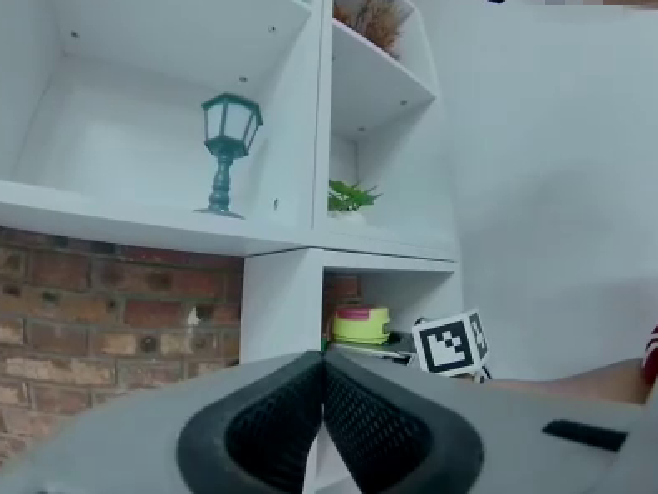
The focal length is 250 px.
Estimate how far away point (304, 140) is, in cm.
25.2
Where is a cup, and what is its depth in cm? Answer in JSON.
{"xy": [361, 325], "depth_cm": 32.2}
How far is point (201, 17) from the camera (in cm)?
27.8
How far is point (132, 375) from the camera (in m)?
0.352
